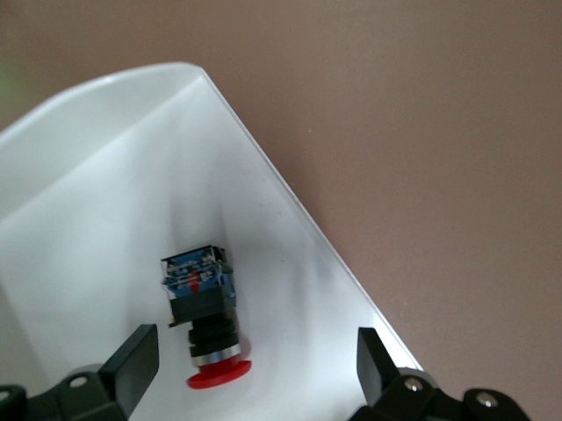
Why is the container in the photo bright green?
The container is not green; it is white.

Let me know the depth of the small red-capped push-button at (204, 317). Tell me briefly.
Estimated at 0.197 m.

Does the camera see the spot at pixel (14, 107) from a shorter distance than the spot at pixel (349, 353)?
No

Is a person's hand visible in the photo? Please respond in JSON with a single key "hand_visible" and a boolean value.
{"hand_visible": false}

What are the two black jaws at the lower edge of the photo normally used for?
They are normally used for gripping and holding objects.

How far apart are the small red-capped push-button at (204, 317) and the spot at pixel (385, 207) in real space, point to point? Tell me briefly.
About 0.230 m apart.

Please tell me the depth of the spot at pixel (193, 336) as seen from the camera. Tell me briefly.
Estimated at 0.195 m.

